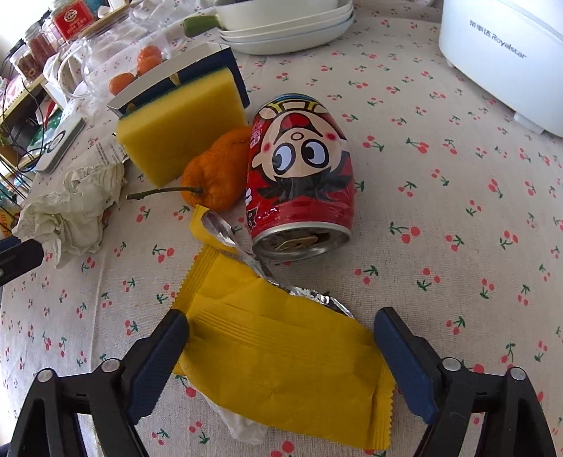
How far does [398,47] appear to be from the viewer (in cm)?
23.0

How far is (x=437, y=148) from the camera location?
0.506 ft

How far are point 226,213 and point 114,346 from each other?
12.0 centimetres

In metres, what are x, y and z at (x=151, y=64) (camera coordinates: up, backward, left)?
(0.234, -0.258, 0.179)

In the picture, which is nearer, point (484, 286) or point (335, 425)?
point (335, 425)

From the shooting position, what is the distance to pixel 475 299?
107 millimetres

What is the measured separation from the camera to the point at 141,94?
135 millimetres

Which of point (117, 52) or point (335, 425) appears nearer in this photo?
point (335, 425)

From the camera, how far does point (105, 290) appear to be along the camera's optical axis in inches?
5.94

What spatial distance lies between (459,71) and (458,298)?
0.274 m

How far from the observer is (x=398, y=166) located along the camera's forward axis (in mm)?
151

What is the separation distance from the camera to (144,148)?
0.143 m

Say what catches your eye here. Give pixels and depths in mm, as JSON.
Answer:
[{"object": "orange peel", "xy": [214, 175], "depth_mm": 145}, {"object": "red drink can", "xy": [299, 168], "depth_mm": 105}, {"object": "torn yellow wrapper", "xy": [281, 351], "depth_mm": 95}, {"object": "yellow sponge", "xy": [183, 129], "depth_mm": 147}]

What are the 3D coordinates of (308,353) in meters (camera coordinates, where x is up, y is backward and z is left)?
(-0.048, -0.095, -0.011)

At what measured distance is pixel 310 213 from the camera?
0.100m

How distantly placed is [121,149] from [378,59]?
0.922 feet

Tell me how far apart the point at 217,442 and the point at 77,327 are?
0.136 m

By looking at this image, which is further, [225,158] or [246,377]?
[225,158]
